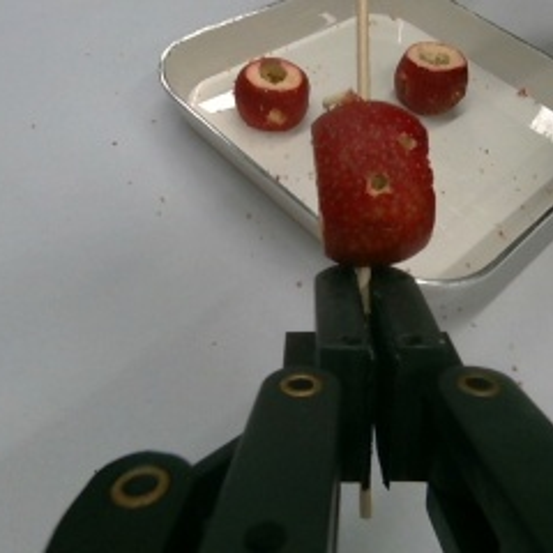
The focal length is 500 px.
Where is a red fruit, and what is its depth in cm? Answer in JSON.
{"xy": [374, 178], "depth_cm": 7.8}
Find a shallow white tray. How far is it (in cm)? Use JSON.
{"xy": [531, 134], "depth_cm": 21.5}
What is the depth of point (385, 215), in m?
0.081
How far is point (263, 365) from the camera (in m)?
0.145
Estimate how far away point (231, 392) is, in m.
0.139
